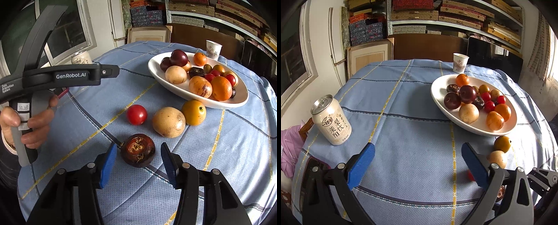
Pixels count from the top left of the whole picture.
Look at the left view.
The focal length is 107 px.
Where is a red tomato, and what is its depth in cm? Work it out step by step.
Pixel: (136, 114)
Opposite edges: (126, 115), (147, 115)
Span in pixels = 147 - 126 = 21 px
Real span ~ 2.9 cm
Distance from the camera = focal length * real span / span in pixels = 107 * 2.9 / 21 = 14.8 cm
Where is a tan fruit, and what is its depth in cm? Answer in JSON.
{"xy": [168, 122], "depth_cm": 12.5}
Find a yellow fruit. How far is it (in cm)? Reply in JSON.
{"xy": [193, 112], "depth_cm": 12.5}
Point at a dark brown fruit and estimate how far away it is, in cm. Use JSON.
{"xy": [137, 152], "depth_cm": 11.3}
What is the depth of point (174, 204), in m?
0.085
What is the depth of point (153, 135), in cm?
14.7
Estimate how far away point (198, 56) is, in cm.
24.2
